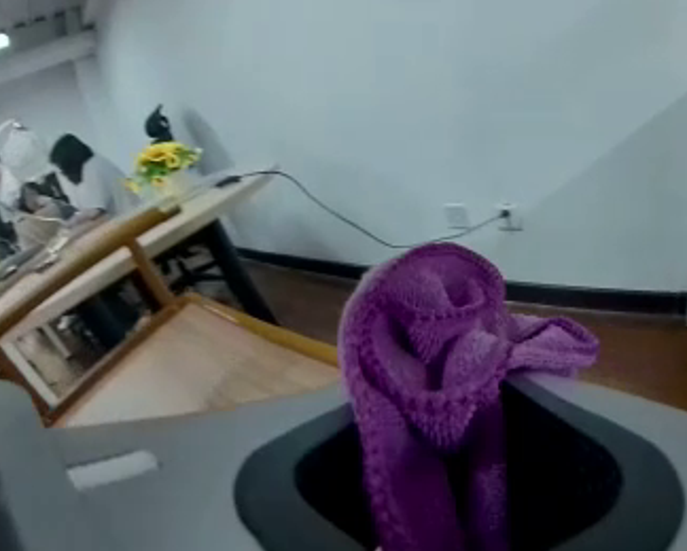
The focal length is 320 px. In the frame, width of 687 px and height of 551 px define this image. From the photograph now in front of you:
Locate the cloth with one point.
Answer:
(429, 380)

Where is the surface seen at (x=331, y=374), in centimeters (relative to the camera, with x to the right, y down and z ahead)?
(-1.1, 7.8, 26.5)

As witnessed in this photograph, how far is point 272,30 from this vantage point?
1.098 metres

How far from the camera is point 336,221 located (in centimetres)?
148.9

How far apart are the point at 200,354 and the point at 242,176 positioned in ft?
1.786

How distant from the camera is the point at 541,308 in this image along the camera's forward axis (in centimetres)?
98.1

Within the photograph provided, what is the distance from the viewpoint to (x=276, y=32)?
1.089 m

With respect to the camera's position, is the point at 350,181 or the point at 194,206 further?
the point at 350,181

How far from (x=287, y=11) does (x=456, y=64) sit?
0.721 m

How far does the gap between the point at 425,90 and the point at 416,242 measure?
0.587 meters

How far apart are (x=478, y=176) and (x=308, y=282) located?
1.170 metres

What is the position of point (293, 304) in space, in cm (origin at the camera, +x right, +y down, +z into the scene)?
(-25.3, 14.5, 172.8)

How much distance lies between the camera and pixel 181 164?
0.891m

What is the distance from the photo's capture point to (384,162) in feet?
3.596

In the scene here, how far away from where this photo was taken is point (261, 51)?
1.199 meters

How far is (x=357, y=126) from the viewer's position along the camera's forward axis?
3.560 ft

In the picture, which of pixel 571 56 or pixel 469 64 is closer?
pixel 571 56

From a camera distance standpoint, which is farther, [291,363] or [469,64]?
[469,64]
